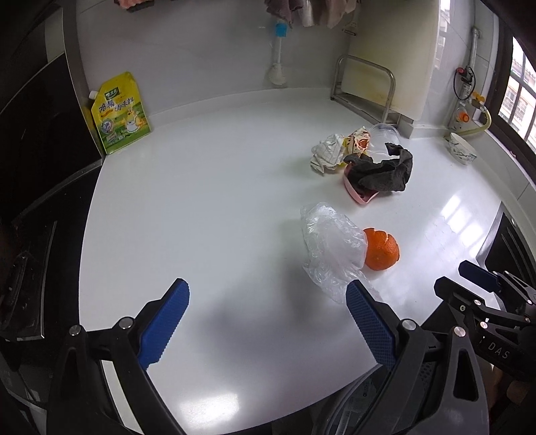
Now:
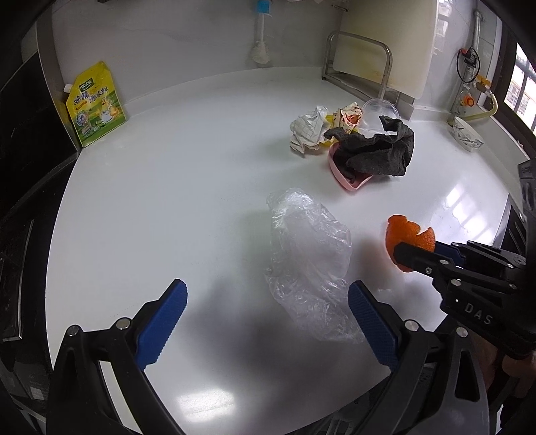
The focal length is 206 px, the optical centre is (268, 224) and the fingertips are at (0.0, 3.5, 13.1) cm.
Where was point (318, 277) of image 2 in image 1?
[344, 267]
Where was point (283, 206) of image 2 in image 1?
[315, 216]
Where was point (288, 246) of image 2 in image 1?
[321, 246]
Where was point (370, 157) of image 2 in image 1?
[377, 177]
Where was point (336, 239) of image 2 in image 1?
[357, 239]
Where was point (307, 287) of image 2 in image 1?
[337, 275]
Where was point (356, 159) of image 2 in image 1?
[367, 179]
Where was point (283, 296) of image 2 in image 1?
[321, 281]
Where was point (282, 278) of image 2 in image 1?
[318, 268]
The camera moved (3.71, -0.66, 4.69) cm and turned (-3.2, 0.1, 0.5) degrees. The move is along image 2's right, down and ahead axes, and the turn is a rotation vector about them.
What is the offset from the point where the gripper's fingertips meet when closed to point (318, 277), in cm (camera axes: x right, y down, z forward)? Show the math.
Match in image 1: (344, 267)
Lens distortion: too large to triangulate
Depth ≈ 13.9 cm
Right of the camera ≈ 3.6 cm
Down from the camera ≈ 3.7 cm
Offset = (right, down, depth) − fingertips = (3.6, 3.7, 13.9) − (0.0, 3.5, 13.1) = (3.6, 0.2, 0.8) cm
Would closing now pinch that exact spot? maybe
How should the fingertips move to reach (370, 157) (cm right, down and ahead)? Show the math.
Match in image 1: (377, 177)
Lens distortion: too large to triangulate
Depth ≈ 18.7 cm
Right of the camera ≈ 10.6 cm
Down from the camera ≈ -7.0 cm
Offset = (right, down, depth) − fingertips = (10.6, -7.0, 18.7) − (0.0, 3.5, 13.1) = (10.6, -10.5, 5.6) cm
Would closing now pinch that exact spot? no
